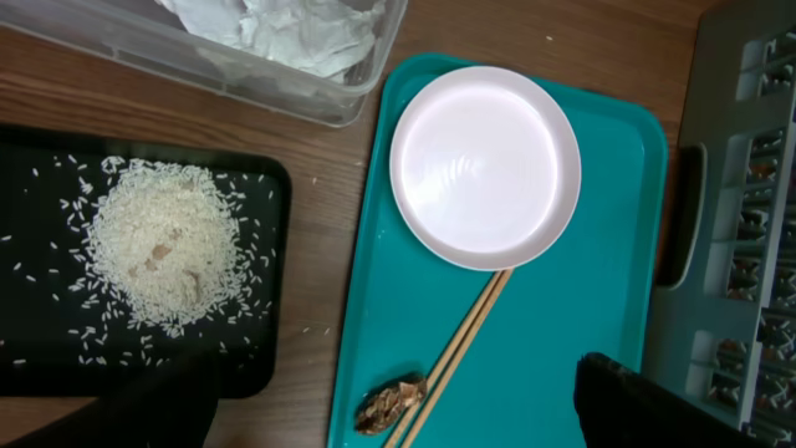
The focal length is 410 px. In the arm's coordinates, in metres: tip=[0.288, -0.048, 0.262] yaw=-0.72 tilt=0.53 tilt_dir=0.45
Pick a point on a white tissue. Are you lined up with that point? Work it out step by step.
White tissue: at (311, 35)
Where the gripper would land: (329, 271)
Offset right in the image: about -0.020 m
Offset up in the image: about 0.188 m
Image right, in the arm's axes = (cos(yaw), sin(yaw)) = (cos(-0.72), sin(-0.72)) = (0.752, -0.659)
Image up, in the arm's axes = (-sin(yaw), cos(yaw)) = (0.659, 0.752)
Move = offset right * image right + offset up * image up = -0.020 * (0.752, -0.659) + 0.188 * (0.659, 0.752) = (0.109, 0.155) m
Goal = tip + move = (0.288, -0.048) + (0.109, 0.155) = (0.397, 0.107) m
Length of the move = sqrt(0.109^2 + 0.155^2) = 0.189 m
Lined up (within 0.02 m)? 0.189 >= 0.02, so no
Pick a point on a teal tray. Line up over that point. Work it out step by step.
Teal tray: at (567, 312)
Where the gripper would land: (329, 271)
Offset right in the image: about 0.237 m
Offset up in the image: about -0.042 m
Image right, in the arm's axes = (cos(yaw), sin(yaw)) = (cos(-0.72), sin(-0.72)) = (0.752, -0.659)
Image up, in the arm's axes = (-sin(yaw), cos(yaw)) = (0.659, 0.752)
Move = offset right * image right + offset up * image up = 0.237 * (0.752, -0.659) + (-0.042) * (0.659, 0.752) = (0.151, -0.188) m
Goal = tip + move = (0.288, -0.048) + (0.151, -0.188) = (0.439, -0.236) m
Length of the move = sqrt(0.151^2 + (-0.188)^2) = 0.241 m
Already lined up (within 0.02 m)? 0.241 >= 0.02, so no
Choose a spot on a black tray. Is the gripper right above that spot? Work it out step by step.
Black tray: at (37, 317)
Where the gripper would land: (329, 271)
Offset right in the image: about -0.221 m
Offset up in the image: about -0.036 m
Image right, in the arm's axes = (cos(yaw), sin(yaw)) = (cos(-0.72), sin(-0.72)) = (0.752, -0.659)
Image up, in the arm's axes = (-sin(yaw), cos(yaw)) = (0.659, 0.752)
Move = offset right * image right + offset up * image up = -0.221 * (0.752, -0.659) + (-0.036) * (0.659, 0.752) = (-0.190, 0.119) m
Goal = tip + move = (0.288, -0.048) + (-0.190, 0.119) = (0.098, 0.071) m
Length of the move = sqrt((-0.190)^2 + 0.119^2) = 0.224 m
Lined up (within 0.02 m)? 0.224 >= 0.02, so no
